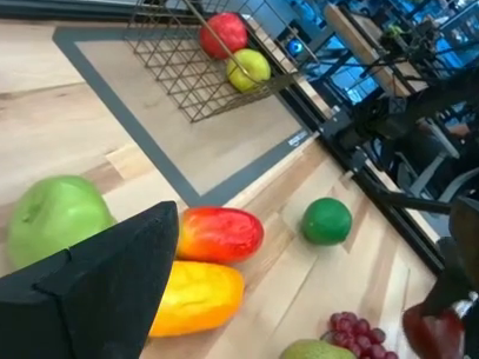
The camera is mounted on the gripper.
How far the fingers are from the lime at x=326, y=221 (cm)? Tell me briefly.
=> Around 43.6 cm, I'd say.
Please give the horizontal and the vertical move that line up the jaws with the red fruit at x=221, y=233. In cm, please. Answer in a sentence.
=> Correction is 6.6 cm left and 14.5 cm down.
Find the distance between the red fruit at x=221, y=233 and the camera. In cm, please. Answer in a sentence.
=> It's roughly 36.7 cm from the lens.
